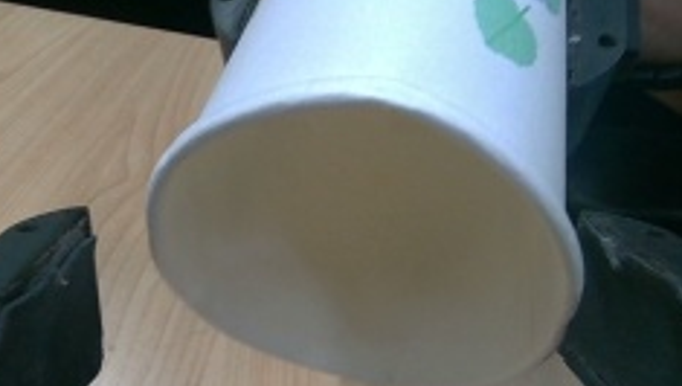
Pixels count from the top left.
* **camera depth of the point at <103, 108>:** 37.3 cm
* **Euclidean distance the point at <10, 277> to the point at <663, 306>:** 8.6 cm
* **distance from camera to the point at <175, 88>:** 40.8 cm
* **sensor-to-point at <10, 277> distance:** 7.9 cm
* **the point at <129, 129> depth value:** 36.1 cm
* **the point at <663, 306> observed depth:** 8.4 cm
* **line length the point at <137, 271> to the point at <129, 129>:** 12.0 cm
